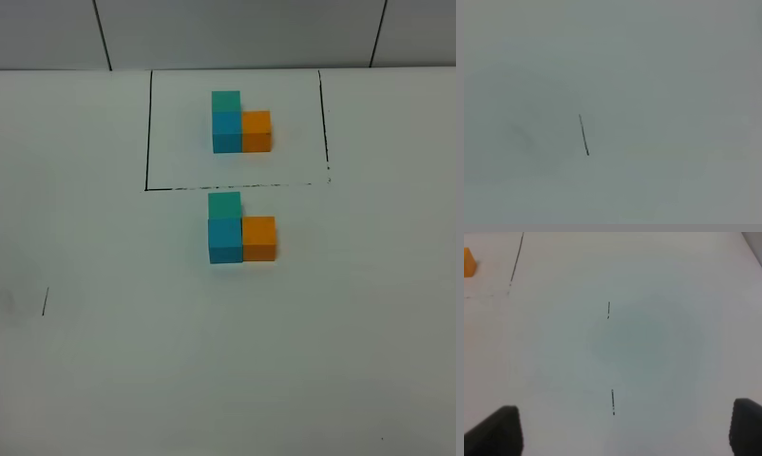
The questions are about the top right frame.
| depth at the spot at [592, 22] (centimeters) | 46.6 |
| depth at the spot at [501, 44] (centimeters) | 44.6 |
| depth at the spot at [618, 44] (centimeters) | 45.6 |
